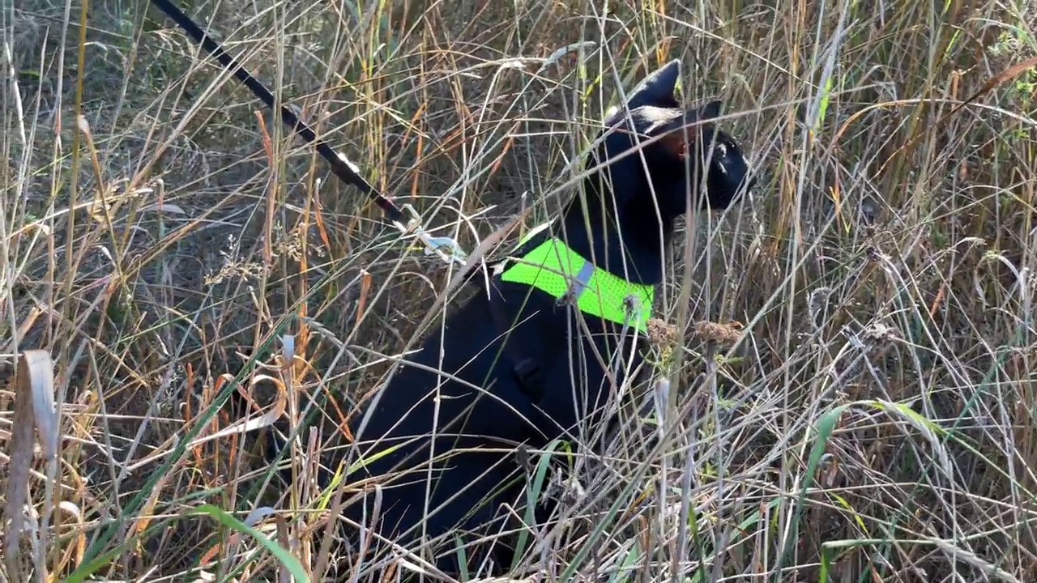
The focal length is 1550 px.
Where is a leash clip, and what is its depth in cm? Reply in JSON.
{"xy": [432, 242], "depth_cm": 117.3}
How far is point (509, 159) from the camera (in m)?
1.59
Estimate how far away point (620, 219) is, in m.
1.35
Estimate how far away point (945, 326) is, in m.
1.35
